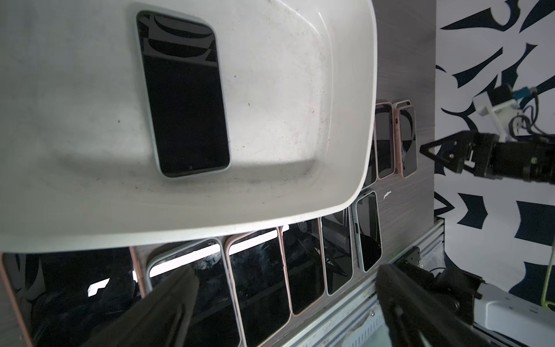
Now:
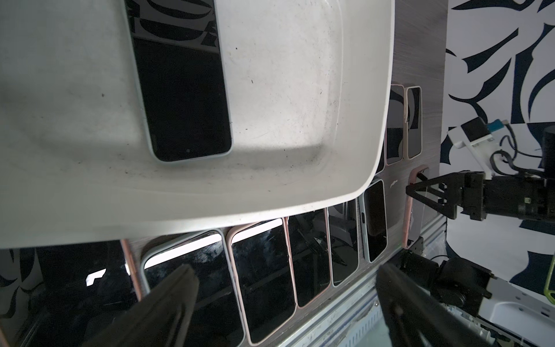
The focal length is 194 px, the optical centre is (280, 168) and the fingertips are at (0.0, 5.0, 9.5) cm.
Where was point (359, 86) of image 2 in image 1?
[347, 105]
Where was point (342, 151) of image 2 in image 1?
[333, 164]
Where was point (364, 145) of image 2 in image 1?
[353, 156]
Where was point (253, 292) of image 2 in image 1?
[250, 303]
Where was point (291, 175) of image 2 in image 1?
[285, 188]
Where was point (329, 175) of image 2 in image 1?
[321, 188]
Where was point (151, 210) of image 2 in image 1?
[156, 221]
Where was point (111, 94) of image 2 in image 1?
[126, 120]
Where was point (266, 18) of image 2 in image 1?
[261, 48]
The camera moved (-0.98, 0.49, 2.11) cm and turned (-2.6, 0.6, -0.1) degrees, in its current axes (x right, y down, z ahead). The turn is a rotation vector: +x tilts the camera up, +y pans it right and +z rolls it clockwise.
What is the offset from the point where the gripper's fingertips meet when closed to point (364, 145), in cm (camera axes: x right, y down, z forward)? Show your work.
Same point in image 1: (353, 156)
Lens distortion: small
Corrected for the turn = (353, 156) rotated by (2.6, -0.6, 0.1) degrees = (351, 147)
Disparity in x = 351 − 364 = -13 px
Pixels from centre = 351 − 280 = 71 px
Depth = (focal length × move right − pixels from centre × move ahead) / disparity = (194 × (-0.98) − 71 × 2.11) / (-13) = (-190.12 − 149.81) / (-13) = -339.93 / (-13) = 26.1 cm
Right of the camera ≈ 11.4 cm
Down from the camera ≈ -2.9 cm
Offset = (right, down, depth) − fingertips = (11.4, -2.9, 26.1) − (0.0, 5.0, 9.5) = (11.4, -7.9, 16.6) cm
Between the fingers? no
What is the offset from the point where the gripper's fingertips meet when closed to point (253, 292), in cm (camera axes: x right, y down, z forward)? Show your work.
Same point in image 1: (250, 303)
Lens distortion: small
Corrected for the turn = (250, 303) rotated by (2.6, -0.6, 0.1) degrees = (249, 290)
Disparity in x = 249 − 253 = -4 px, too small to triangulate
Depth by eye ≈ 24.2 cm
Right of the camera ≈ -3.3 cm
Down from the camera ≈ 14.6 cm
Offset = (right, down, depth) − fingertips = (-3.3, 14.6, 24.2) − (0.0, 5.0, 9.5) = (-3.3, 9.6, 14.7) cm
Between the fingers? no
